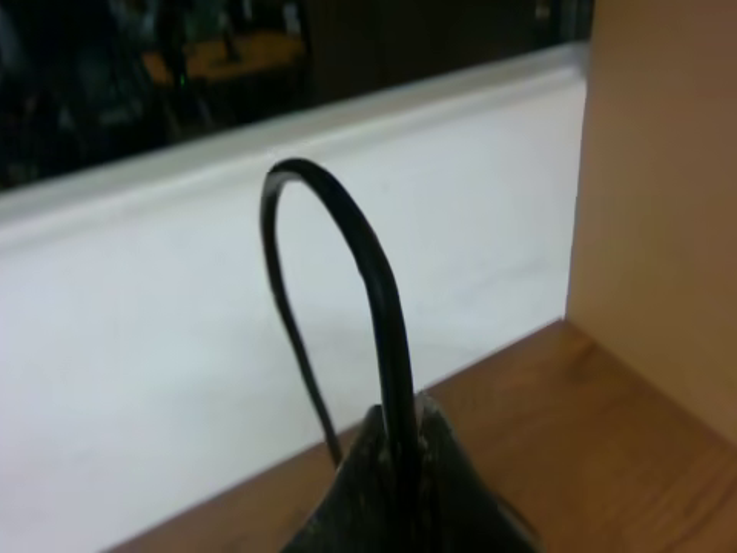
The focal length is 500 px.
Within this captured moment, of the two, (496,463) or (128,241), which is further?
(496,463)

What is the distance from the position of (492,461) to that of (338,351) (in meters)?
0.224

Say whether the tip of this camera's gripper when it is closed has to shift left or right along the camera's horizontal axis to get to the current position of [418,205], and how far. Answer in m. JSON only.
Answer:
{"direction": "right", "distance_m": 0.049}

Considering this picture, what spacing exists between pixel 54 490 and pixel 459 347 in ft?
1.546

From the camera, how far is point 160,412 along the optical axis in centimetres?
49.7

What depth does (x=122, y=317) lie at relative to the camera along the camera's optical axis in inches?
17.22

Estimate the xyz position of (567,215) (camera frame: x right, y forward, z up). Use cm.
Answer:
(26.3, 64.3, 8.0)

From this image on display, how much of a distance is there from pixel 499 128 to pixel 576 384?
358mm

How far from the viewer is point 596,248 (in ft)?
2.068

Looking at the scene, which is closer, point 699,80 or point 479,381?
point 699,80

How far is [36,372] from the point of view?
424mm

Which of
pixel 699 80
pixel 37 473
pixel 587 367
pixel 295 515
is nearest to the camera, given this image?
pixel 699 80

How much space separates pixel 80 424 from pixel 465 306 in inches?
17.04

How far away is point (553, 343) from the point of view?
72.1 centimetres

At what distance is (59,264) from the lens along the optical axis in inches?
15.59

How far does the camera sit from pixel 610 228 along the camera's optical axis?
59.5 centimetres

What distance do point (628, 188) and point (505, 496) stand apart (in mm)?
374

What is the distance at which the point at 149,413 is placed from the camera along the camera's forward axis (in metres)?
0.492

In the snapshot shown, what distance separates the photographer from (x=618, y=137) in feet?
1.766

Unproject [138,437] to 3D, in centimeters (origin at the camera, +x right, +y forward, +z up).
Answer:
(-22.4, 49.8, -15.7)

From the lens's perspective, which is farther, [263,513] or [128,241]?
[263,513]

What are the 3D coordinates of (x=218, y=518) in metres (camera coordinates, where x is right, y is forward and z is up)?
(-0.168, 0.571, -0.273)

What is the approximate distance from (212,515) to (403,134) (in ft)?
1.541

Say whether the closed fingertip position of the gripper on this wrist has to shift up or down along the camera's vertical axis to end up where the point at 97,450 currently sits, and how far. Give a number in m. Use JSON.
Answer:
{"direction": "down", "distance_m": 0.131}

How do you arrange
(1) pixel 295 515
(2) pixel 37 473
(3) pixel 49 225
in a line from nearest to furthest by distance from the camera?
1. (3) pixel 49 225
2. (2) pixel 37 473
3. (1) pixel 295 515

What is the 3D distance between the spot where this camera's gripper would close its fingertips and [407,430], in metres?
0.017

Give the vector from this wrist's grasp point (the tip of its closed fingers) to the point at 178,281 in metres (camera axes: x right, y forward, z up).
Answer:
(-0.170, 0.351, 0.030)
